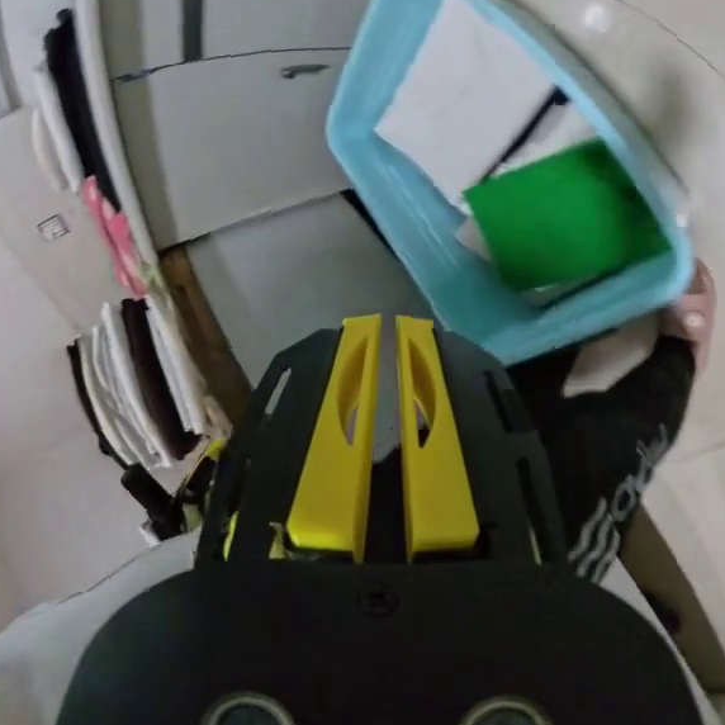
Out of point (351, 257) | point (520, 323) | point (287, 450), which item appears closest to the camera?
point (287, 450)

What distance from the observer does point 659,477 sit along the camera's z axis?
2.222ft

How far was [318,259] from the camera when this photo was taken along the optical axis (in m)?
0.753

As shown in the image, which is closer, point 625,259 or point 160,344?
point 625,259

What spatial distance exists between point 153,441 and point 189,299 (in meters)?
0.269

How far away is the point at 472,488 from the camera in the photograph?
68 mm

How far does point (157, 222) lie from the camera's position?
573mm

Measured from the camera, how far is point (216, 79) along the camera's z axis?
1.293ft

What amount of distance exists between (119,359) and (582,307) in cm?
75.3

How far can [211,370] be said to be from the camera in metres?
0.595

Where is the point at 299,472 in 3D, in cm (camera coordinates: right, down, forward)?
(-1.3, 2.3, 7.3)

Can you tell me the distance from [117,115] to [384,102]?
16.97 inches

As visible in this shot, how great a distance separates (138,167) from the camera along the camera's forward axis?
0.451 m

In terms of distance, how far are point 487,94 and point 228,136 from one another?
16.63 inches

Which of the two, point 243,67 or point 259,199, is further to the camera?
point 259,199

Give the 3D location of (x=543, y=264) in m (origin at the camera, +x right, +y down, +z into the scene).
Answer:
(0.261, -0.138, 0.458)

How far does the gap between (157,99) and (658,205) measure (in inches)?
24.41

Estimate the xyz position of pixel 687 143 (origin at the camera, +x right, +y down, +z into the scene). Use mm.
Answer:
(478, -309, 316)

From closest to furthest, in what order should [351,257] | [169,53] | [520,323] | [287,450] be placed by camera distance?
[287,450] < [169,53] < [520,323] < [351,257]

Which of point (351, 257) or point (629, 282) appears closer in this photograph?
point (629, 282)

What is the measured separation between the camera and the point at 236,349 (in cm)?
64.2

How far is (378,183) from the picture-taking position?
1.897 ft

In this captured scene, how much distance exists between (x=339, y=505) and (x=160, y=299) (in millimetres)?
693
